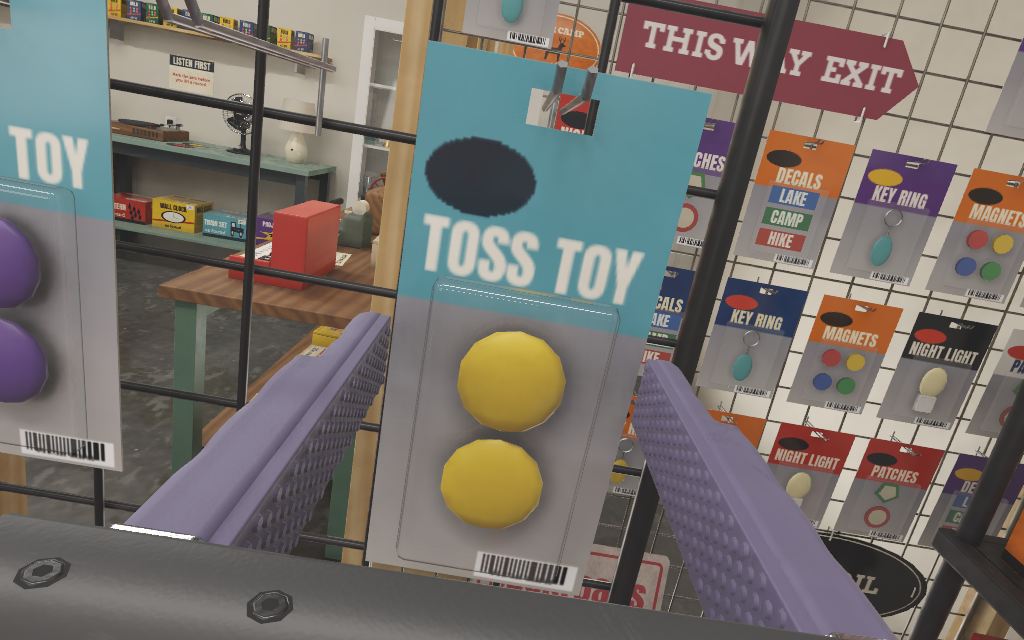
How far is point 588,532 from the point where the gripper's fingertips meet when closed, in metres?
0.085

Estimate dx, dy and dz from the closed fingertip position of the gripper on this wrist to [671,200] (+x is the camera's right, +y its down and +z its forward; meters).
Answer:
(0.052, -0.056, -0.003)

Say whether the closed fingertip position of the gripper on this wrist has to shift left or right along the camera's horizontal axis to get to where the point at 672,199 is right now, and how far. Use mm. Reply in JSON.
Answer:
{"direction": "right", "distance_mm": 52}

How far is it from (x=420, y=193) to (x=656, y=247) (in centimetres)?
8.2

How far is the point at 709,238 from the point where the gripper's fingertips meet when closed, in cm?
14.0

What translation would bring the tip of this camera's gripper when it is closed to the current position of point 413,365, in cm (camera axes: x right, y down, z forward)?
(-3.7, 0.0, 1.9)

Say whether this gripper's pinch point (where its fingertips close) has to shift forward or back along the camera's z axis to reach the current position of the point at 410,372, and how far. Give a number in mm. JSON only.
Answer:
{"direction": "forward", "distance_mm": 20}

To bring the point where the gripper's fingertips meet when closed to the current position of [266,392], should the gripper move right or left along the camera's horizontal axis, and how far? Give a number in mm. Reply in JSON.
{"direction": "left", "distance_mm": 55}

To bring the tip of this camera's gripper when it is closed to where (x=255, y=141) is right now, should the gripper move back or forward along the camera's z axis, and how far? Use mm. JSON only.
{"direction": "forward", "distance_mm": 79}

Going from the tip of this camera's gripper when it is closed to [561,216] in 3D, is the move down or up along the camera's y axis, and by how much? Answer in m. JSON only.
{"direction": "up", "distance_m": 0.051}

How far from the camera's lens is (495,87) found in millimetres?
195

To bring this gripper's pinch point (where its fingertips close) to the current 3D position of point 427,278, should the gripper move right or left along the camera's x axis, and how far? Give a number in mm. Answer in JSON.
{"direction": "left", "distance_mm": 30}

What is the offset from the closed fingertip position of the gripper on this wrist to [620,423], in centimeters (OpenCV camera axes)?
(4.0, 2.2, 2.4)

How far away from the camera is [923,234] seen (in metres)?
1.098

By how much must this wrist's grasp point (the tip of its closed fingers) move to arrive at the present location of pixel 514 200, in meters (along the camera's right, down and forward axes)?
(0.000, -0.057, -0.002)

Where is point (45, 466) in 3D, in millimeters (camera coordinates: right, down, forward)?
(-1587, 498, 2104)

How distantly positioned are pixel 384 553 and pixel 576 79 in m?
0.196

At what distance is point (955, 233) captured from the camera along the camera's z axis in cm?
109.6

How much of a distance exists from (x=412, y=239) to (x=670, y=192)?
0.288 ft

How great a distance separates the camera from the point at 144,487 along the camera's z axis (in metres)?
2.091
